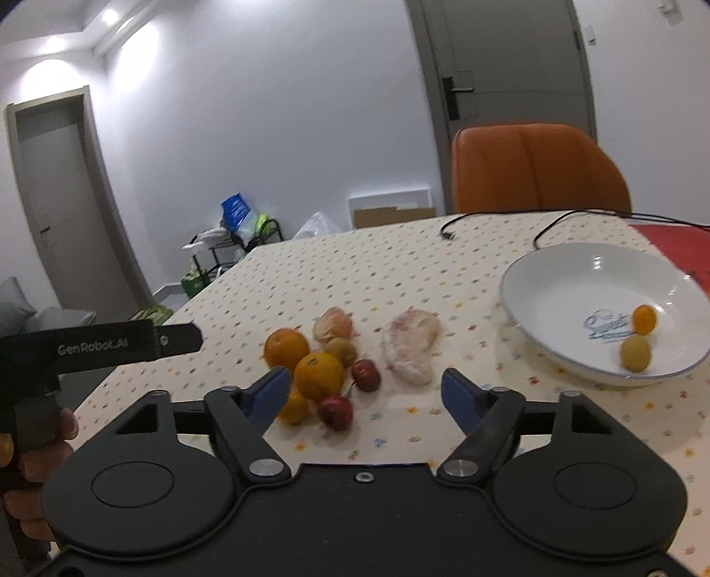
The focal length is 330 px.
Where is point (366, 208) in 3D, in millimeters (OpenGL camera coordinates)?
(7, 458, -1737)

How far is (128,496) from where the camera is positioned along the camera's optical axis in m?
0.039

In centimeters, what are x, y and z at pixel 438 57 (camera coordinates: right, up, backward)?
(35.5, 115.0, -128.4)

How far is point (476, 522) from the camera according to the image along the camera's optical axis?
0.042 metres

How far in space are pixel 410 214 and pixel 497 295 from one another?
1.428m

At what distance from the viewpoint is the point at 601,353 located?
208mm

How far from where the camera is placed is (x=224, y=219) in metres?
1.890

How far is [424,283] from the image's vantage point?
1.210 ft

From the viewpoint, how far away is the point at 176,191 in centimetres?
200.4

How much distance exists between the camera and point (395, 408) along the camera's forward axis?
0.221 metres

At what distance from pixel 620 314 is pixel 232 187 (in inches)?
82.33

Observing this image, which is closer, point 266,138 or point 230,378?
point 230,378

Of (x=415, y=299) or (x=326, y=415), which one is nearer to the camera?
(x=326, y=415)

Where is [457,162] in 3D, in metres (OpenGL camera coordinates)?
(0.176, 0.252, -0.584)

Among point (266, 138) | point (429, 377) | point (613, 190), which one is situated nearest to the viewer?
point (429, 377)

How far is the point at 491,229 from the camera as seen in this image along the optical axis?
1.552ft

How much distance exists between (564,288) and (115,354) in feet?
1.152

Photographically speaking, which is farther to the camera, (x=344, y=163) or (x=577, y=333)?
(x=344, y=163)

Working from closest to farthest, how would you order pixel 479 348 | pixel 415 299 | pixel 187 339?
pixel 187 339, pixel 479 348, pixel 415 299

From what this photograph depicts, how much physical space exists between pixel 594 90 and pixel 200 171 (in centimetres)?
235.8

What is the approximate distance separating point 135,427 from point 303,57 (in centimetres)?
189.2

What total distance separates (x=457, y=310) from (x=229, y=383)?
0.223 metres

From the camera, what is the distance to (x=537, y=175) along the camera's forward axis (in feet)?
2.081
